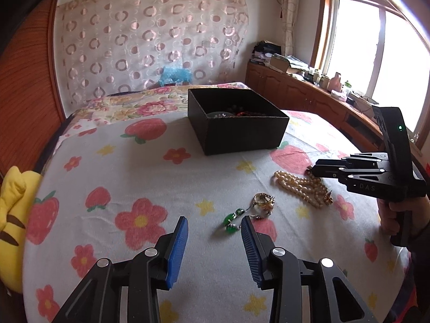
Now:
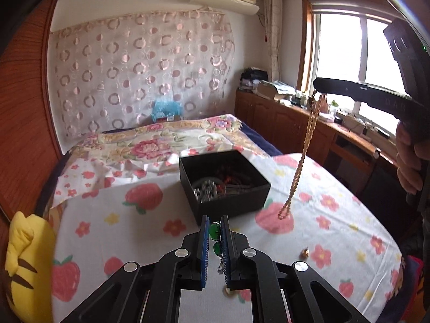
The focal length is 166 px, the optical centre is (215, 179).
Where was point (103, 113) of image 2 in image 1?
[109, 79]
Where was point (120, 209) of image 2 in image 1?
[117, 141]
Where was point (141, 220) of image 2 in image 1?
[139, 149]
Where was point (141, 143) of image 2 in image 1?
[147, 104]
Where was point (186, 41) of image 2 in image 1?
[198, 11]
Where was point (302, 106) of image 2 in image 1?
[314, 83]
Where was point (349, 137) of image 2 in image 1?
[361, 117]
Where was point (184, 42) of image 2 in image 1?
[196, 12]
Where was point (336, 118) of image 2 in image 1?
[348, 98]
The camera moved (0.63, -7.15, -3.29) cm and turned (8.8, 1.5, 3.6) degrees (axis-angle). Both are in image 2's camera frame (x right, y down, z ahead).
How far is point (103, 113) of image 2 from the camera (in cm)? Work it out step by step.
In image 1: (109, 79)
Lens distortion: too large to triangulate
Estimated depth ≈ 152.3 cm
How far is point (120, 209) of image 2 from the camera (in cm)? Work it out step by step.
In image 1: (117, 141)
Lens distortion: too large to triangulate
Estimated depth ≈ 26.6 cm
